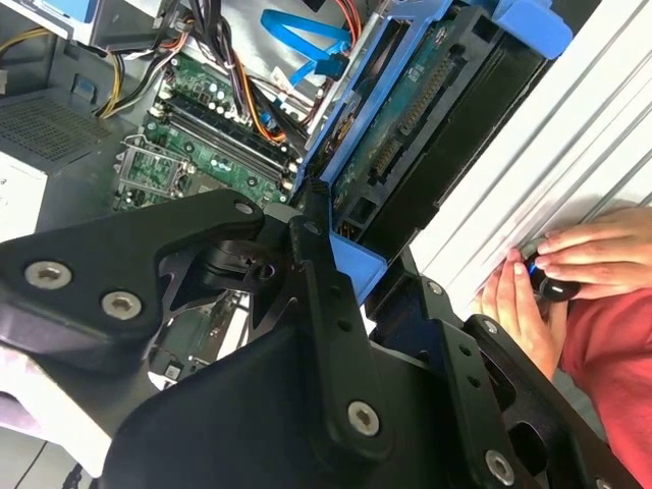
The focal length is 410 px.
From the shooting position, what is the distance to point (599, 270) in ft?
1.364

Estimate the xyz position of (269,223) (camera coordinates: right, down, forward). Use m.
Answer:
(-0.016, -0.006, 0.118)

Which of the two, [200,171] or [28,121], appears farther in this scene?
[200,171]

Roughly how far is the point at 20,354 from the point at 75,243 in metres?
0.020

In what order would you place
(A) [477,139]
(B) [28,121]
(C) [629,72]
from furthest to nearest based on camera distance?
(C) [629,72], (B) [28,121], (A) [477,139]

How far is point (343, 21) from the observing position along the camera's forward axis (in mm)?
381

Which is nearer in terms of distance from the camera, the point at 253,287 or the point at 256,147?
the point at 253,287

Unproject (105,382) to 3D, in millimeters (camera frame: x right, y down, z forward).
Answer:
(-35, 22, 64)

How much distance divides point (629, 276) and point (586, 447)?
413 mm

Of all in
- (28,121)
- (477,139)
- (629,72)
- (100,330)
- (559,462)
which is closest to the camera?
(100,330)

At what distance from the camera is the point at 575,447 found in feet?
0.276

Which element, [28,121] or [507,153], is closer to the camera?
[28,121]

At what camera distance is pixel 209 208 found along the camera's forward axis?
101 mm

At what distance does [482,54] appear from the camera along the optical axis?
9.9cm

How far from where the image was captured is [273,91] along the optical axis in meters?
0.358

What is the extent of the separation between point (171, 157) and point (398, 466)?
42.4 cm

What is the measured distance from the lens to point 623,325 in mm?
626

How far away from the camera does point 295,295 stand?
0.297 ft

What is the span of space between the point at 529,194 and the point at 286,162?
274mm

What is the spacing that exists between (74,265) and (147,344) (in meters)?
0.019

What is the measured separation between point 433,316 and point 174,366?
1.153 feet

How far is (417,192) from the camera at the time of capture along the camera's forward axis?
0.117 metres

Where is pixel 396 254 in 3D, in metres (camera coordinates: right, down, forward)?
(0.023, 0.004, 0.127)
